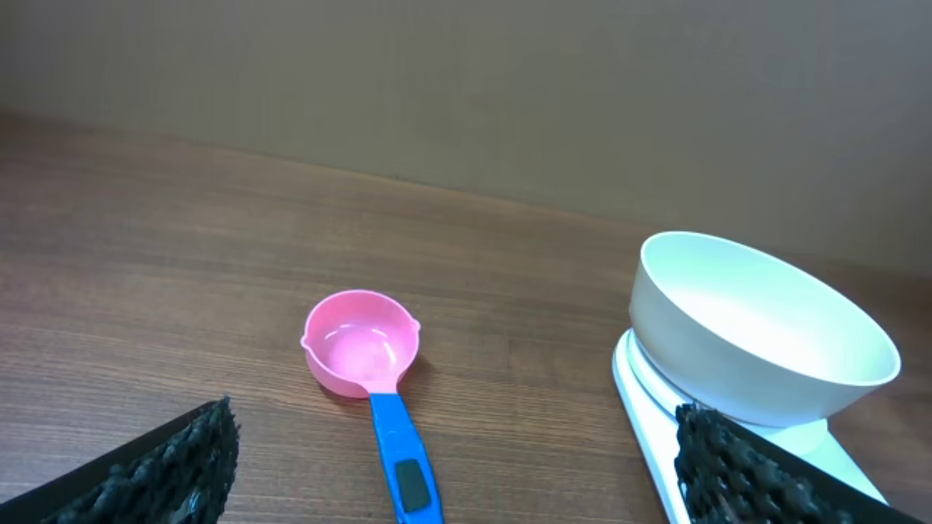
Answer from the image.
After a left-right mirror of this image, would the white bowl located at (778, 319) sit in the right or left half?
left
Which of the image's two halves, left or right, should you print if you want the part of the white scale located at (651, 398) out of the print?
left
